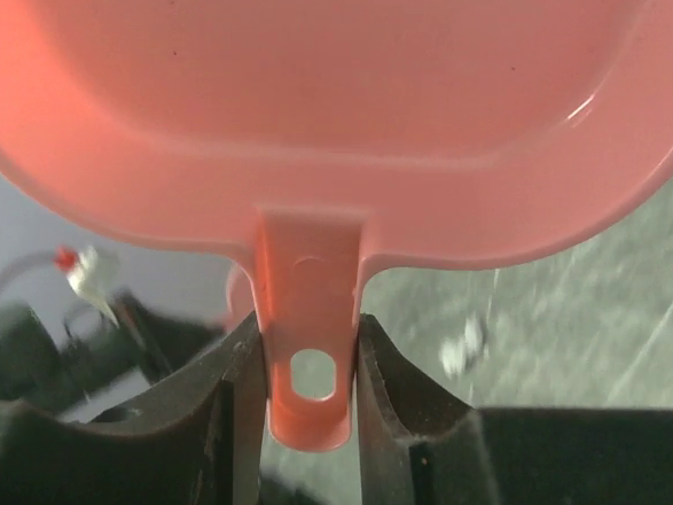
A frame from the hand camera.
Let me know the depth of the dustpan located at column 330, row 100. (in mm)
123 mm
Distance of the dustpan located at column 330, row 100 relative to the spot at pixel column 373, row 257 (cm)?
4 cm
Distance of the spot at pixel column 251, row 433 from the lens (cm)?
11 cm
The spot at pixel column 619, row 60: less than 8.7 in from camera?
yes
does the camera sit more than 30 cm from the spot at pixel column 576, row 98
no
